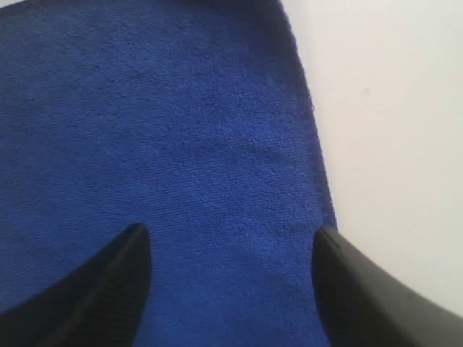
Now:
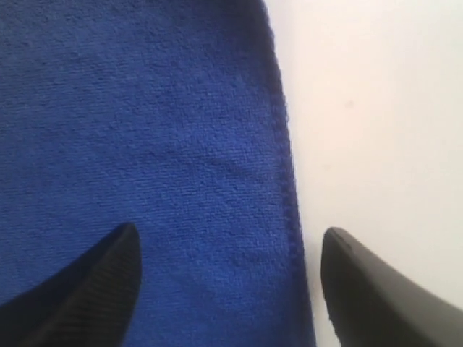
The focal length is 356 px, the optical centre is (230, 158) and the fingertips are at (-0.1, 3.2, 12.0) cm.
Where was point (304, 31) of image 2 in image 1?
[321, 34]
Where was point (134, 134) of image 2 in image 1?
[188, 132]
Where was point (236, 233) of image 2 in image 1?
[276, 208]
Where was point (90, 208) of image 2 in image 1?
[157, 195]
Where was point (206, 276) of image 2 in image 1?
[255, 246]
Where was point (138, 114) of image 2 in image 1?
[189, 115]
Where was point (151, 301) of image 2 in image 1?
[211, 269]
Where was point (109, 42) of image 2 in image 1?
[162, 59]
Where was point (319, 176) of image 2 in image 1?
[344, 155]
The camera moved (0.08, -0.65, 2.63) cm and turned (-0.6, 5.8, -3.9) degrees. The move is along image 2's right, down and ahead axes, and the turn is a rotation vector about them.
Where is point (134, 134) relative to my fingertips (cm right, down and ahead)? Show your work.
Match in image 1: (188, 132)
Lens distortion: small, but the shift is too small to rely on once the turn is undone
Depth ≈ 13.3 cm
Right of the camera = (x - centre x) · depth / focal length = (134 - 230) · 13.3 / 356 = -3.6 cm
Down from the camera = (y - centre y) · depth / focal length = (134 - 158) · 13.3 / 356 = -0.9 cm
From the fingertips = (right, down, depth) - fingertips = (-3.6, -0.9, 13.3) - (-0.1, 3.2, 12.0) = (-3.5, -4.1, 1.3) cm
Between the fingers? no
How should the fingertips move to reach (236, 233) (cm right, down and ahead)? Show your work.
Match in image 1: (276, 208)
Lens distortion: small
Corrected for the turn = (276, 208) rotated by (0.6, -5.8, 3.9) degrees = (236, 206)
Disparity in y = 206 - 233 = -27 px
Pixels from centre = 206 - 158 = 48 px
Depth = (focal length · move down - pixels from centre · move ahead) / disparity = (356 · (-0.65) - 48 · 2.63) / (-27) = (-231.4 - 126.24) / (-27) = -357.64 / (-27) = 13.2 cm
Right of the camera = (x - centre x) · depth / focal length = (236 - 230) · 13.2 / 356 = 0.2 cm
Down from the camera = (y - centre y) · depth / focal length = (233 - 158) · 13.2 / 356 = 2.8 cm
From the fingertips = (right, down, depth) - fingertips = (0.2, 2.8, 13.2) - (-0.1, 3.2, 12.0) = (0.3, -0.4, 1.2) cm
Between the fingers? maybe
